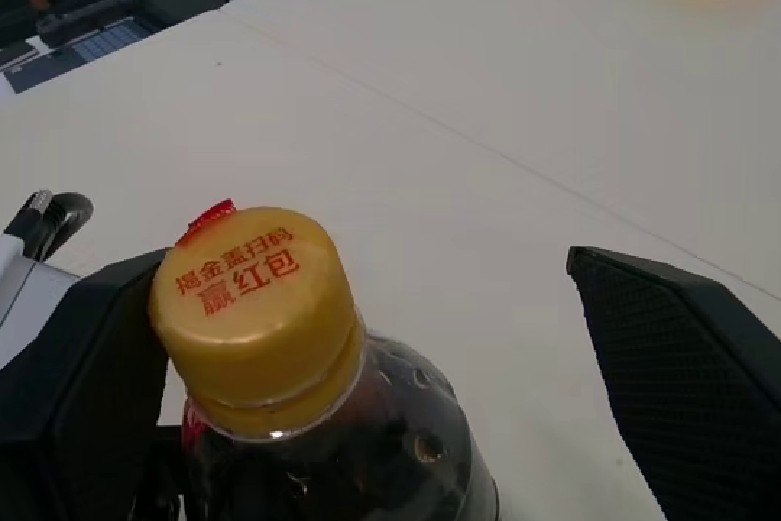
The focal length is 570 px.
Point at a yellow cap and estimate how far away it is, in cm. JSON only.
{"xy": [252, 314], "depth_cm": 7.5}
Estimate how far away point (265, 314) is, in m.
0.075
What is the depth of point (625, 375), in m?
0.085
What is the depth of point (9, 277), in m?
0.108
